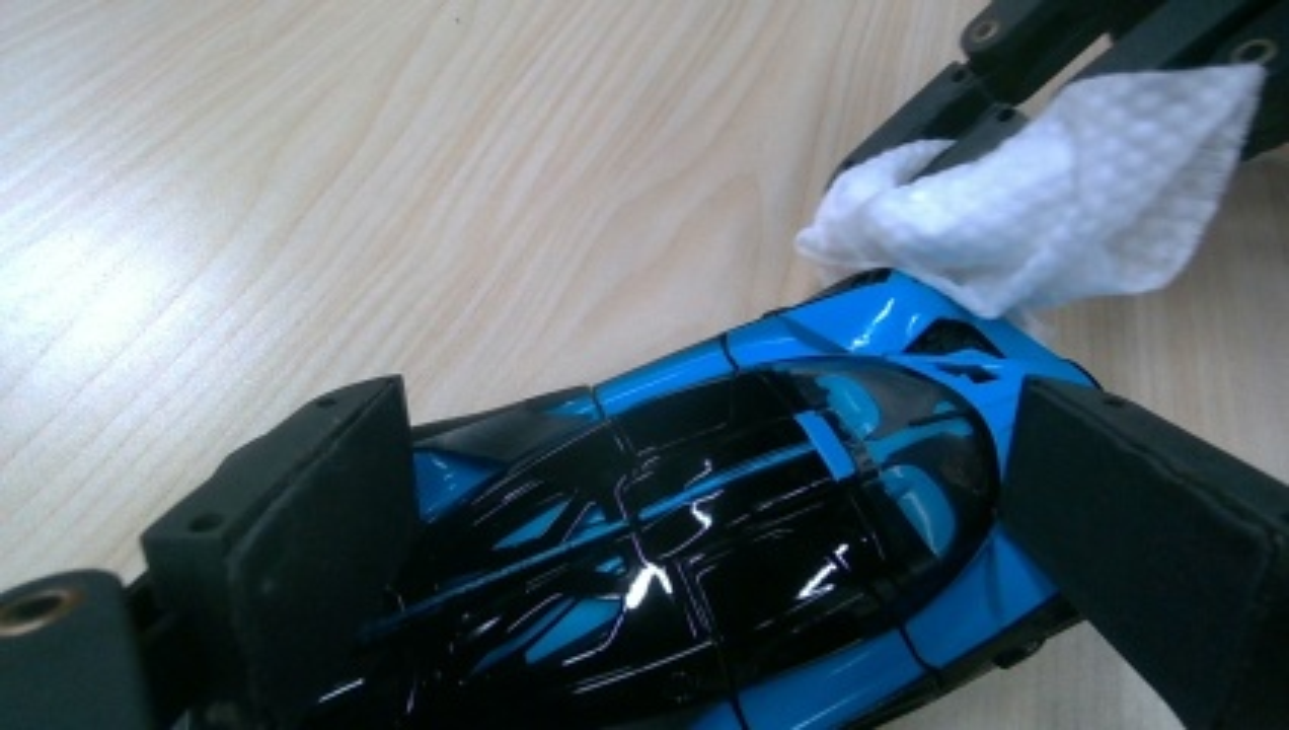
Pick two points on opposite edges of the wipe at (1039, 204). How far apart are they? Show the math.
Real size: about 3.1 cm
Endpoints: (1026, 127), (1056, 304)
Apparent size = sqrt((1056 - 1026)^2 + (304 - 127)^2) = 180 px
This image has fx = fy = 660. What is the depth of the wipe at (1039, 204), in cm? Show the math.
Depth = focal length * real size / apparent size = 660 * 3.1 / 180 = 11.4 cm
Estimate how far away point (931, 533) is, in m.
0.097
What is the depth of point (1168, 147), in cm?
10.4
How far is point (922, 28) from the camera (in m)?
0.224
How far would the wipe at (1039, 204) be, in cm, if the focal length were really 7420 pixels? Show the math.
Depth = focal length * real size / apparent size = 7420 * 3.1 / 180 = 127.8 cm
